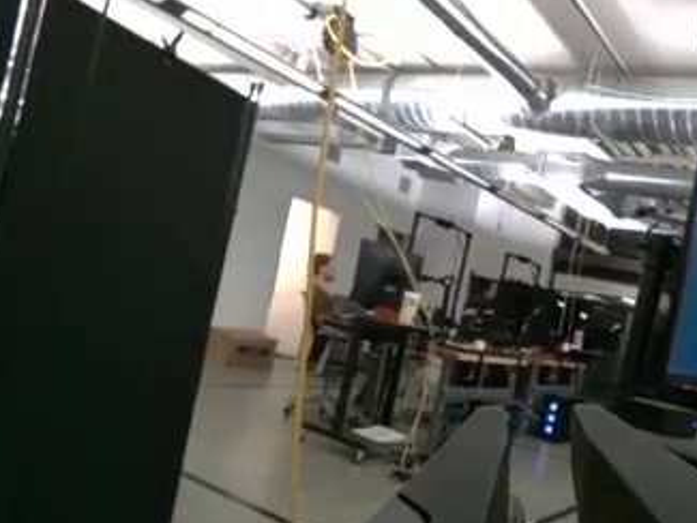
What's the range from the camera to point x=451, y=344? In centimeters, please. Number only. 497.6
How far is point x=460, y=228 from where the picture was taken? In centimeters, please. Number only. 585.8
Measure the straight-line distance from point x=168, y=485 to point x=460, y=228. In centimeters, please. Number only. 370.9
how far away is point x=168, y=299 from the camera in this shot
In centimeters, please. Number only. 254.2
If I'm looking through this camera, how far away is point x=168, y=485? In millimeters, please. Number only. 2724
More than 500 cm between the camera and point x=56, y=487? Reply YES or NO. NO
